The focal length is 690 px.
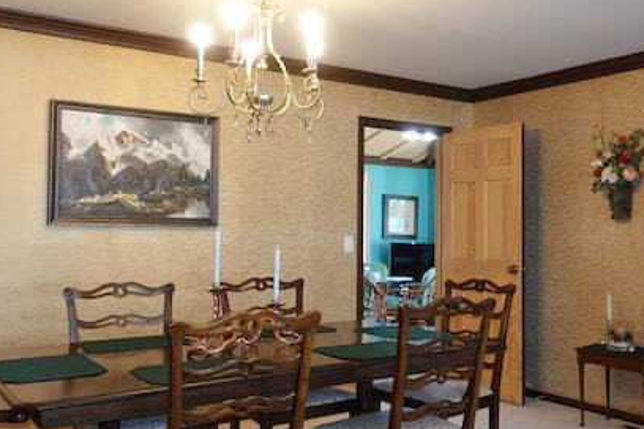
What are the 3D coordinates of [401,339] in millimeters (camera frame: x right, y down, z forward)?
(294, 460, 2517)

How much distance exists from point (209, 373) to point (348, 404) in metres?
1.43

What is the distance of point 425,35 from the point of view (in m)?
4.24

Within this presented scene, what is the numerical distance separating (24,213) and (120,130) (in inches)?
29.3

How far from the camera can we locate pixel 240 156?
4.77m

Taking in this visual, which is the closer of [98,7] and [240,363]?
[240,363]

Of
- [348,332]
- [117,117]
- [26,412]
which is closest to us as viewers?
[26,412]

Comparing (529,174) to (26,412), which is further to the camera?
(529,174)

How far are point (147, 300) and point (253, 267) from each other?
0.74 meters

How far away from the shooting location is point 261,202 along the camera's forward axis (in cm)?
485

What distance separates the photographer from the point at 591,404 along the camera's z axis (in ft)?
15.9

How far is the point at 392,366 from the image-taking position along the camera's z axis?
2.80 m

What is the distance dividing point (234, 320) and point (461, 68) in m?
3.57

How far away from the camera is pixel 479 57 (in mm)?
4758

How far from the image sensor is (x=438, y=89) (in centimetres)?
570

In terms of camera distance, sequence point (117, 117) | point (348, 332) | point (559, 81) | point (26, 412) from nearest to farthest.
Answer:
point (26, 412) < point (348, 332) < point (117, 117) < point (559, 81)

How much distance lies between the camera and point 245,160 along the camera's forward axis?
4787 mm

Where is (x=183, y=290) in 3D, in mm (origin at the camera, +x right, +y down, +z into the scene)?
(-893, 497, 4537)

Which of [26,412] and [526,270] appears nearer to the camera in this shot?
[26,412]

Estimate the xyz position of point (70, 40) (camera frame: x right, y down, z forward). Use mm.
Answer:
(-1497, -1041, 4178)

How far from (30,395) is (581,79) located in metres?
4.26

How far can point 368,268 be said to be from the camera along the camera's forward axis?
10.1m

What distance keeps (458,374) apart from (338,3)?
203cm
